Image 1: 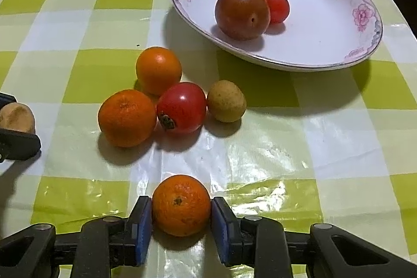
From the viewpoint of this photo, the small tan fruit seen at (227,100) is 19.0cm away.
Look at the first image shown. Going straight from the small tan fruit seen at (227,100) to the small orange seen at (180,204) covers 7.9cm.
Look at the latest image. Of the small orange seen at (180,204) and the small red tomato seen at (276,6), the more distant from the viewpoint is the small red tomato.
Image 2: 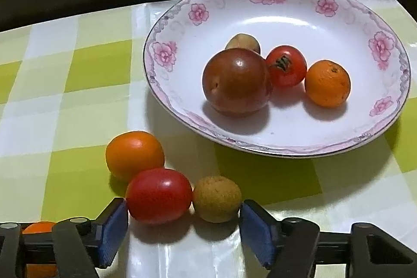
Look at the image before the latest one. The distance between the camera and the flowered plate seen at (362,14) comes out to 24.5cm.
